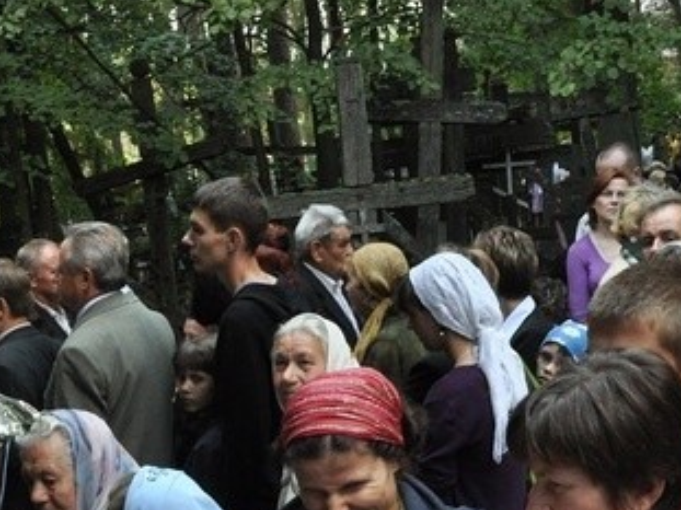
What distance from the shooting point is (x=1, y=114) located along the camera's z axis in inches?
441

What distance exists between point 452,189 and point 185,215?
2785 mm

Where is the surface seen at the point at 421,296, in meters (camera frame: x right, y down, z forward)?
(0.31, 0.17, 5.73)

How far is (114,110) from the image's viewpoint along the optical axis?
463 inches

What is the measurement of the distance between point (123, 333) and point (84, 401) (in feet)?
1.15

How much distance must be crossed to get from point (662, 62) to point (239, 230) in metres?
8.98

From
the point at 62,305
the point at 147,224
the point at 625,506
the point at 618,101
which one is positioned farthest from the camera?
the point at 618,101

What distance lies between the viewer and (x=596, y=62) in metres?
13.1

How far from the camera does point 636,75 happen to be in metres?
14.1

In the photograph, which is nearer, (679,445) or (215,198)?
(679,445)

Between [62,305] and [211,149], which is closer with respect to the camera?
[62,305]

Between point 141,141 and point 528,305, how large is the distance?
559 centimetres

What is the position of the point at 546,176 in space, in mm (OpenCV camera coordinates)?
(2182, -833, 15925)

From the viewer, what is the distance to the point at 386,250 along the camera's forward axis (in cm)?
696

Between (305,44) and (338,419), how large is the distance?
10.9 m

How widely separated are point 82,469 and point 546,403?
2210mm

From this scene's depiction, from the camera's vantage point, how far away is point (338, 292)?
7.20m

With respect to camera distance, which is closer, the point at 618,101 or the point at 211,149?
the point at 211,149

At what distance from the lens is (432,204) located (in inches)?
457

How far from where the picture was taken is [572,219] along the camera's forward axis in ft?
50.1

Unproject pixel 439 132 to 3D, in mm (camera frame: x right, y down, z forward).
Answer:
(844, -1067, 12885)

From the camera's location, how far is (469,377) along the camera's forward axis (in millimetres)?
5520

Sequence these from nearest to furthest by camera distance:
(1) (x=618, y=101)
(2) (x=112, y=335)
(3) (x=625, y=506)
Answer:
(3) (x=625, y=506) < (2) (x=112, y=335) < (1) (x=618, y=101)
